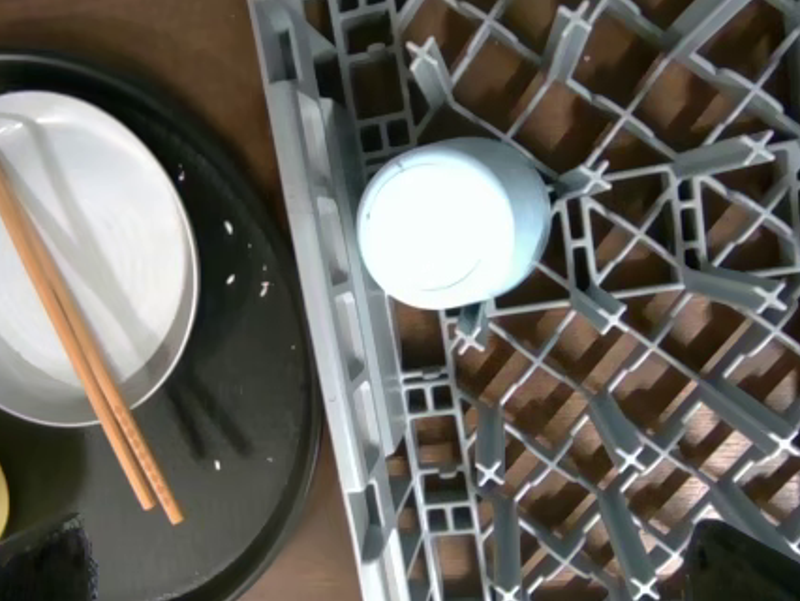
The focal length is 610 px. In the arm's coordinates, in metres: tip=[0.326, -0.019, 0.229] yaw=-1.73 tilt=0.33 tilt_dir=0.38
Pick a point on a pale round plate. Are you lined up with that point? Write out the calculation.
Pale round plate: pixel (94, 188)
Where the gripper would land: (458, 331)
Gap right in the picture ≈ -0.207 m
Gap up in the picture ≈ 0.074 m
Picture right, in the arm's axes = (cos(yaw), sin(yaw)) = (cos(-1.73), sin(-1.73)) = (-0.159, -0.987)
Picture up, in the arm's axes = (-sin(yaw), cos(yaw)) = (0.987, -0.159)
Move = gap right * picture right + gap up * picture up = -0.207 * (-0.159, -0.987) + 0.074 * (0.987, -0.159) = (0.106, 0.193) m
New position = tip + move = (0.326, -0.019) + (0.106, 0.193) = (0.432, 0.174) m
Distance to move = sqrt(0.106^2 + 0.193^2) = 0.220 m
Lined up (within 0.02 m)? 0.220 >= 0.02, so no
